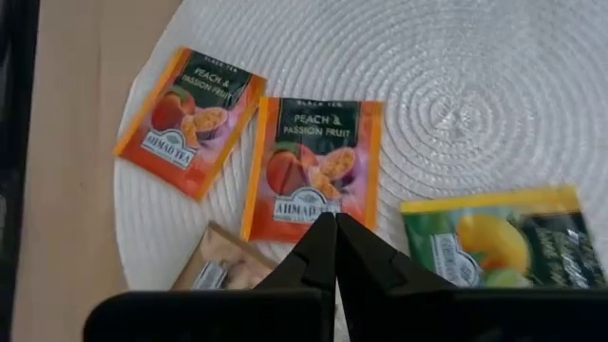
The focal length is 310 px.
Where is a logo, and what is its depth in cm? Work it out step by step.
Position in the image: (300, 207)
Endpoints: (275, 205), (340, 205)
Size in pixels = 340 - 275 = 65 px
Physical size ≈ 3.2 cm
Distance = focal length · physical size / size in pixels = 310 · 3.2 / 65 = 15.3 cm
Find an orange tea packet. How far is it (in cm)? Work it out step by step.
Position in the image: (178, 142)
Endpoints: (158, 175), (223, 63)
Size in pixels = √((223 - 158)² + (175 - 63)²) = 129 px
Physical size ≈ 7.3 cm
Distance = focal length · physical size / size in pixels = 310 · 7.3 / 129 = 17.5 cm
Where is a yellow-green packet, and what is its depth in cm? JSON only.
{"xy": [495, 240], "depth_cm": 13.1}
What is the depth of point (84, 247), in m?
0.17
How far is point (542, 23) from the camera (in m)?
0.16
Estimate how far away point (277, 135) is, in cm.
16.0
